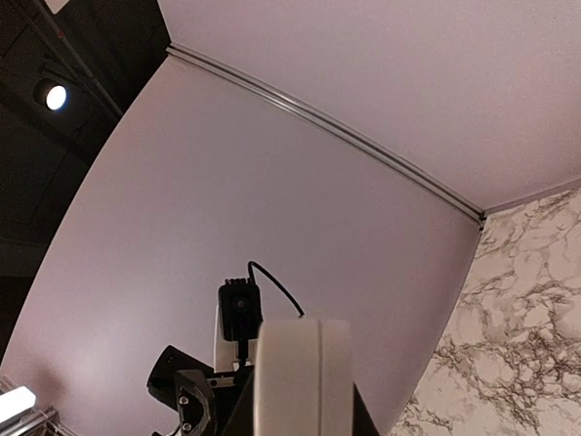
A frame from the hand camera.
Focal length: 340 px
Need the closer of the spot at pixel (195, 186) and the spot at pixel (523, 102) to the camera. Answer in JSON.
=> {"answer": "spot at pixel (523, 102)"}
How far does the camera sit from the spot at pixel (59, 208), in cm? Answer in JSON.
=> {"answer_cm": 314.7}
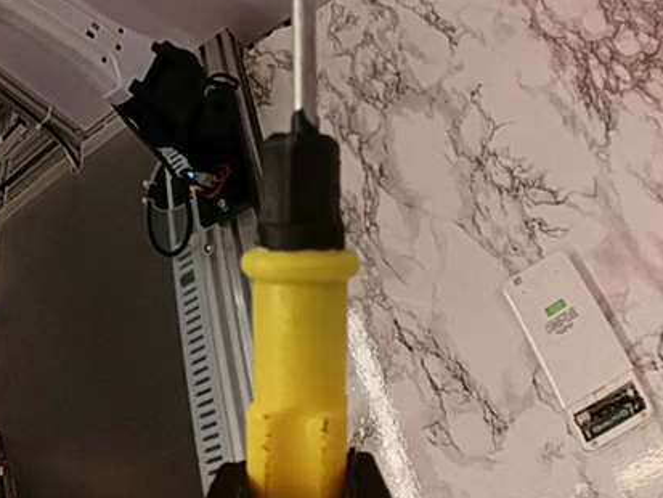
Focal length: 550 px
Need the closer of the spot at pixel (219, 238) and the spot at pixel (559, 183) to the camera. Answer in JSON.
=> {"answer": "spot at pixel (559, 183)"}
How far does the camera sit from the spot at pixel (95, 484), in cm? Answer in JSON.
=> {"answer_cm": 50.1}
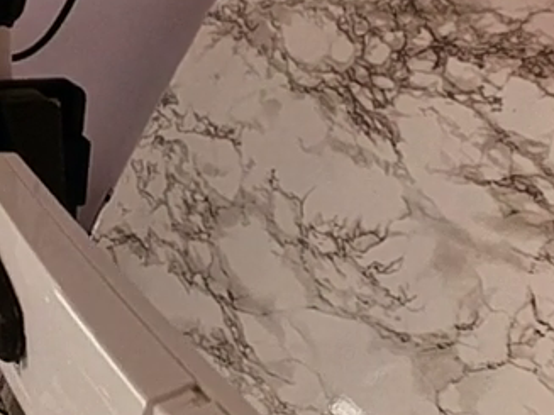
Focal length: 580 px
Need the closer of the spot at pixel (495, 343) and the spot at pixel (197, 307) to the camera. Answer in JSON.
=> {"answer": "spot at pixel (495, 343)"}
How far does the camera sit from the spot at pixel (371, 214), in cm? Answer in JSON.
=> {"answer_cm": 46.0}
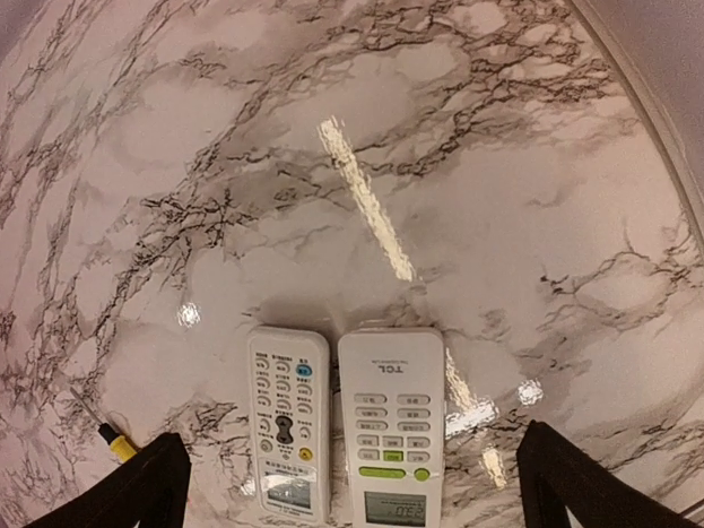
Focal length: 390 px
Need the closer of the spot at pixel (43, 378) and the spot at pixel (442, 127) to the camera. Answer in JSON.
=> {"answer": "spot at pixel (442, 127)"}
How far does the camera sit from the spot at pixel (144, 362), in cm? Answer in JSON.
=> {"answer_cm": 26.0}
